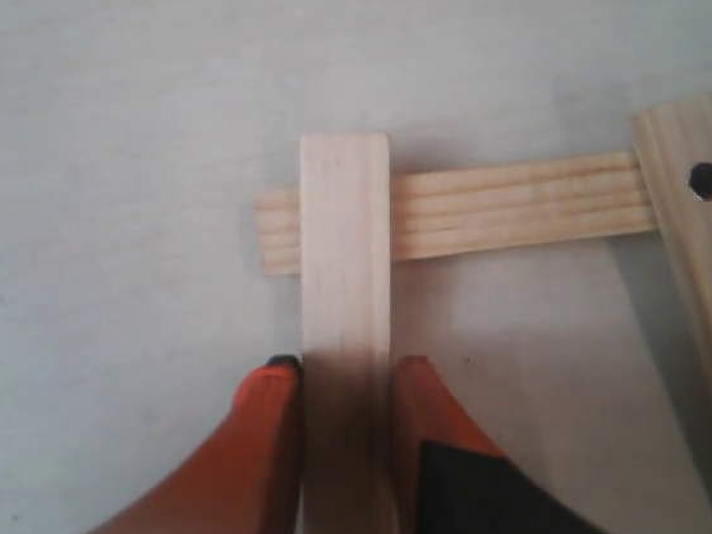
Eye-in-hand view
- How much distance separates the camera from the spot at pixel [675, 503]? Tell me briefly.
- About 14.2 centimeters from the camera.
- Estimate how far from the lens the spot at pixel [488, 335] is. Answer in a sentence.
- It's roughly 14.2 centimeters from the lens.
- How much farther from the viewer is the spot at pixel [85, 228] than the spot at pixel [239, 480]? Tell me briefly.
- Looks like 6.0 centimeters.
